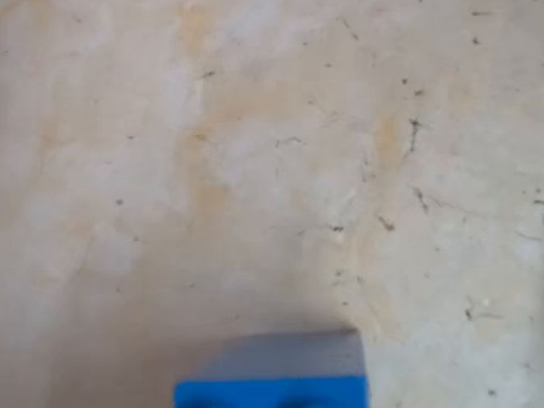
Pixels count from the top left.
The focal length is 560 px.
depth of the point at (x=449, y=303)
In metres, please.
0.161

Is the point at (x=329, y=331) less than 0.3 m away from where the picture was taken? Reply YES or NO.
YES

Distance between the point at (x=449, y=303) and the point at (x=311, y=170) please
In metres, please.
0.054

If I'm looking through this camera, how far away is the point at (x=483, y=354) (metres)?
0.158

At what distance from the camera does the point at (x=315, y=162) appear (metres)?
0.171

